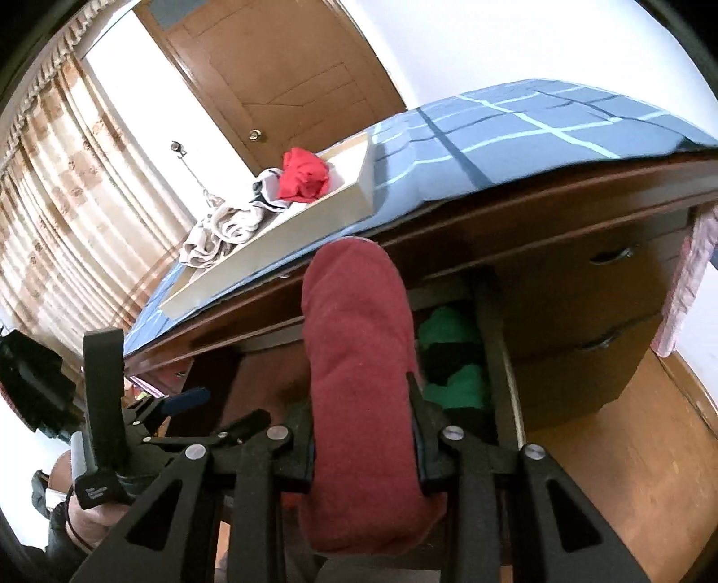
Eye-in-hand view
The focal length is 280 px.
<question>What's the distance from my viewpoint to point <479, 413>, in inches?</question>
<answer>approx. 6.0 inches</answer>
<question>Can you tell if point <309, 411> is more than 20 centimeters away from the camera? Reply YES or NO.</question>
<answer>NO</answer>
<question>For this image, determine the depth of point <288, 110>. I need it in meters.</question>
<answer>approx. 1.119 meters</answer>
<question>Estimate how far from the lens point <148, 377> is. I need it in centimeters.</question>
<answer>approx. 54.5 centimeters</answer>
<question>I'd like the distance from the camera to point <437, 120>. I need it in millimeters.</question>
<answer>approx. 344 millimeters</answer>
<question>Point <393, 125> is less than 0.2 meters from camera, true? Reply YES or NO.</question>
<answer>NO</answer>
